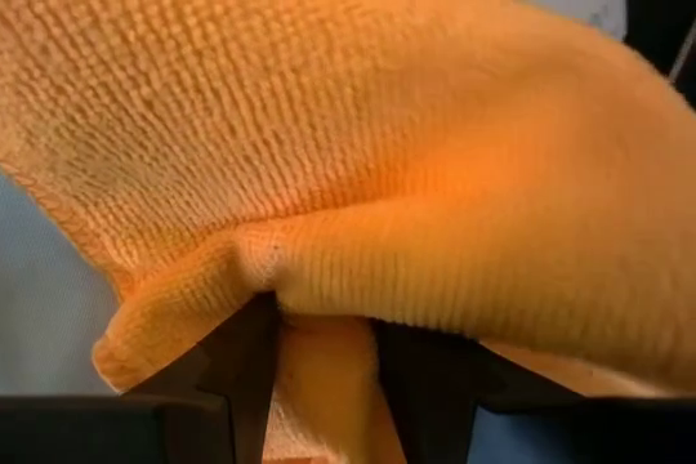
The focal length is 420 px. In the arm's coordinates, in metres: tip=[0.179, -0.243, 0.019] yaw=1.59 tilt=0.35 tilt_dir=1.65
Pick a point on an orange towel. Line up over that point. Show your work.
Orange towel: pixel (257, 258)
Going straight down, the gripper lands at: (325, 308)
Gap right in the picture: about -0.021 m
Gap up in the picture: about 0.020 m
Picture right, in the arm's axes = (cos(yaw), sin(yaw)) = (cos(1.59), sin(1.59)) = (-0.019, 1.000)
Picture up, in the arm's axes = (-sin(yaw), cos(yaw)) = (-1.000, -0.019)
Move = gap right * picture right + gap up * picture up = -0.021 * (-0.019, 1.000) + 0.020 * (-1.000, -0.019) = (-0.020, -0.021) m
Target = tip + move = (0.179, -0.243) + (-0.020, -0.021) = (0.159, -0.264) m
Length of the move = sqrt((-0.020)^2 + (-0.021)^2) = 0.029 m
Lined up to begin with (within 0.02 m)? 0.029 >= 0.02, so no
